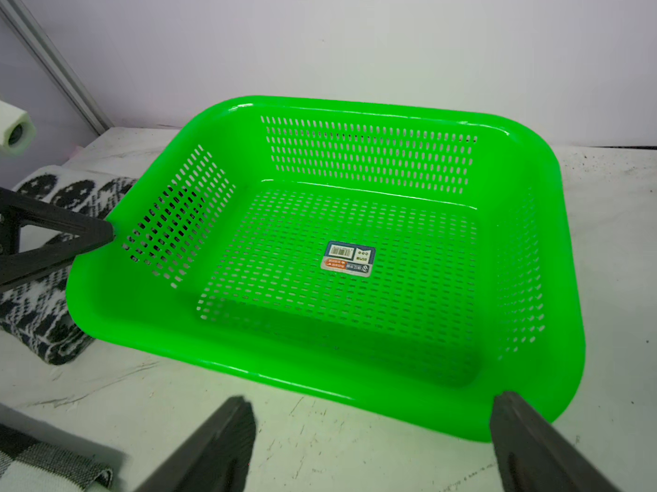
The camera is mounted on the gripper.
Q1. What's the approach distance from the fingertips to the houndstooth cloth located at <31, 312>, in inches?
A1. Around 7.5 in to go.

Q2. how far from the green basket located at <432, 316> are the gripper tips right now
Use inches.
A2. 8.6 in from the fingertips.

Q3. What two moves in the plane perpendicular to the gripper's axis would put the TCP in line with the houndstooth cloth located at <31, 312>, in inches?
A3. It's 13.8 in to the left and 4.9 in down.

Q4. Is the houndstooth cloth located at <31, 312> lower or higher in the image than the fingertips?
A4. In the image, the houndstooth cloth located at <31, 312> appears higher than the fingertips.

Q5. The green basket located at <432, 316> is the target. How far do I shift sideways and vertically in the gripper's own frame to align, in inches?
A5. The in-plane displacement from the gripper axis to the green basket located at <432, 316> amounts to 2.3 in to the right and 4.5 in down.

